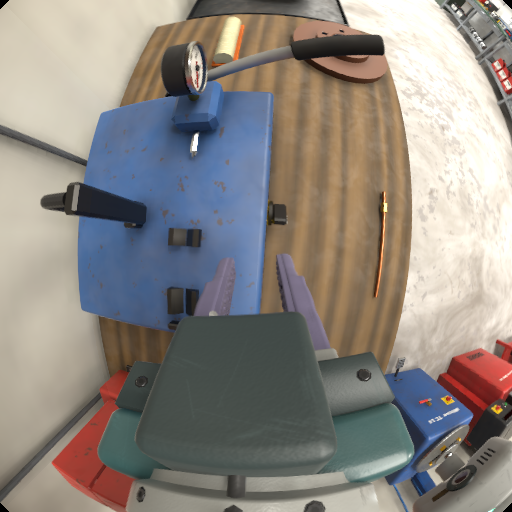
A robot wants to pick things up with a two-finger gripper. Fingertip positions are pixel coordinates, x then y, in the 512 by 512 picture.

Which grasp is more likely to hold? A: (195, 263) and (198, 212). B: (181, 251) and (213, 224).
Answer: A

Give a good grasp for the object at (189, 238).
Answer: [[195, 210], [199, 265]]

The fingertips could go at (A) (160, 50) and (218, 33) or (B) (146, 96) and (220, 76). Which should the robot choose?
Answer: B

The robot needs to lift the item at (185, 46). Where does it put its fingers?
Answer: [[157, 74], [216, 64]]

